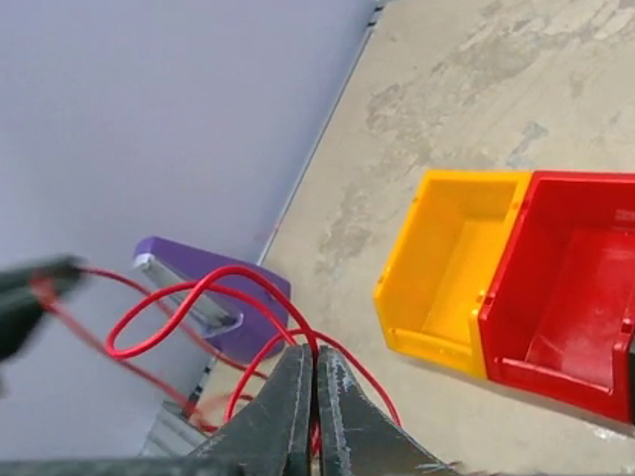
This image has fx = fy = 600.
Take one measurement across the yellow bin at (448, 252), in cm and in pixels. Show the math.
Physical size ≈ 18.1 cm
Edges: (424, 358), (466, 171)
Size in pixels = √((466 - 424)² + (358 - 171)²) = 192 px
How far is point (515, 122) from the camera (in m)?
0.656
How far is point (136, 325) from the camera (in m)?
0.828
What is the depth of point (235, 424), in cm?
9.3
